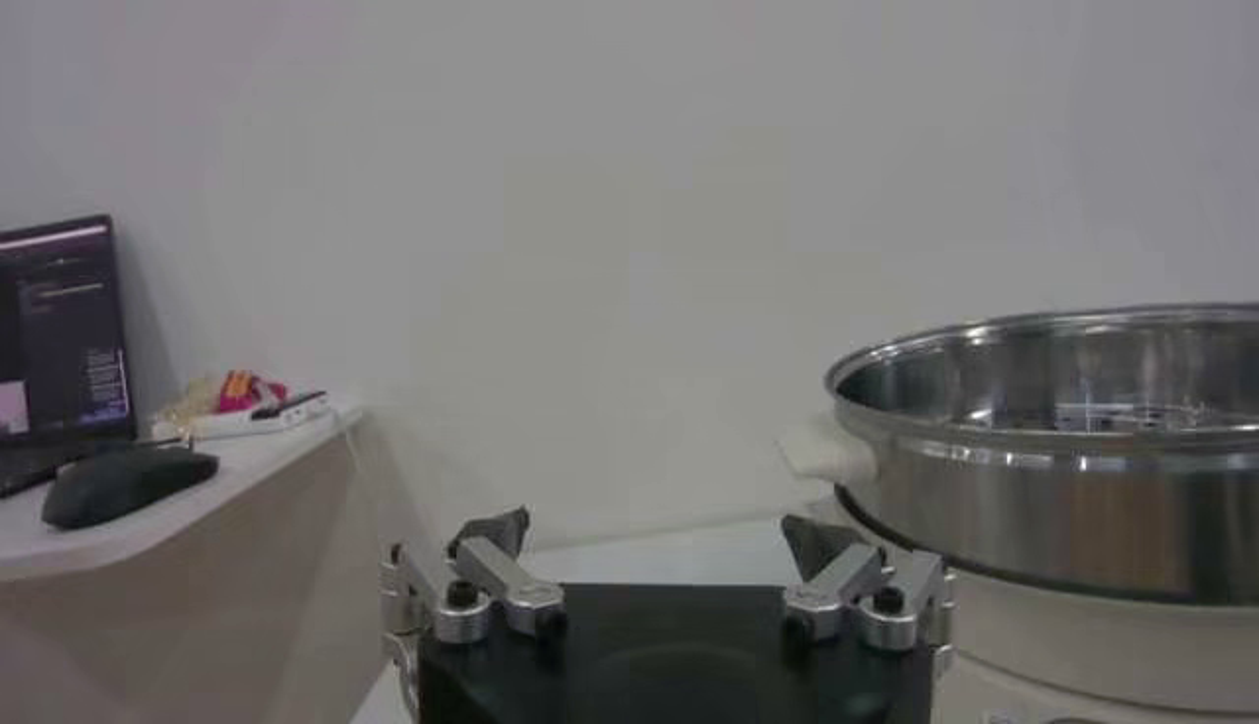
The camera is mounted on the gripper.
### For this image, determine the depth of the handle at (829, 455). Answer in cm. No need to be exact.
~37 centimetres.

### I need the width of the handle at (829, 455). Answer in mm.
~44 millimetres.

